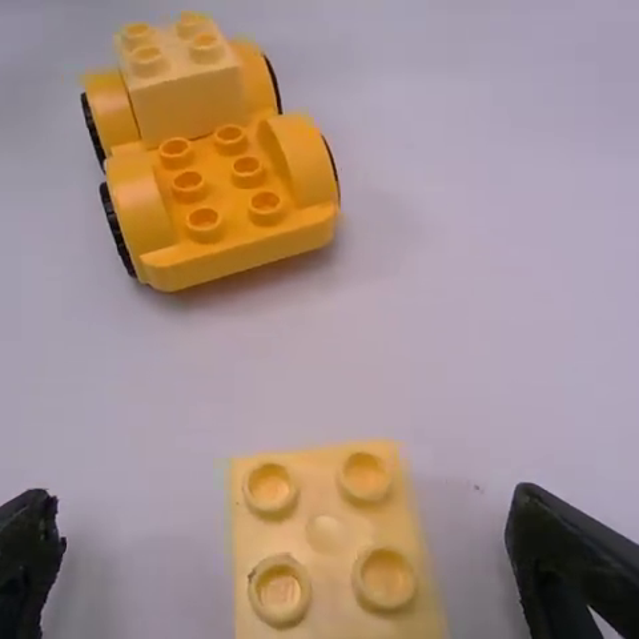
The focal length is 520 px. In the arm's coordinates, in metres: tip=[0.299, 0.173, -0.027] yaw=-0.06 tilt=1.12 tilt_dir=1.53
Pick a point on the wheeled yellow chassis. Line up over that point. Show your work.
Wheeled yellow chassis: pixel (225, 184)
Spot straight below the gripper: (282, 517)
Offset right in the picture: about -0.013 m
Offset up in the picture: about 0.087 m
Picture right, in the arm's axes = (cos(yaw), sin(yaw)) = (cos(-0.06), sin(-0.06)) = (0.998, -0.060)
Picture up, in the arm's axes = (-sin(yaw), cos(yaw)) = (0.060, 0.998)
Move = offset right * picture right + offset up * picture up = -0.013 * (0.998, -0.060) + 0.087 * (0.060, 0.998) = (-0.008, 0.088) m
Target = tip + move = (0.299, 0.173) + (-0.008, 0.088) = (0.291, 0.261) m
Distance to move = sqrt((-0.008)^2 + 0.088^2) = 0.088 m
Lined up before moving (within 0.02 m)? 0.088 >= 0.02, so no
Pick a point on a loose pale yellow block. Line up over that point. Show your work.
Loose pale yellow block: pixel (326, 534)
Spot straight below the gripper: (282, 517)
Offset right in the picture: about 0.008 m
Offset up in the picture: about -0.005 m
Picture right, in the arm's axes = (cos(yaw), sin(yaw)) = (cos(-0.06), sin(-0.06)) = (0.998, -0.060)
Picture up, in the arm's axes = (-sin(yaw), cos(yaw)) = (0.060, 0.998)
Move = offset right * picture right + offset up * picture up = 0.008 * (0.998, -0.060) + (-0.005) * (0.060, 0.998) = (0.008, -0.005) m
Target = tip + move = (0.299, 0.173) + (0.008, -0.005) = (0.307, 0.168) m
Distance to move = sqrt(0.008^2 + (-0.005)^2) = 0.009 m
Lined up before moving (within 0.02 m)? 0.009 < 0.02, so yes
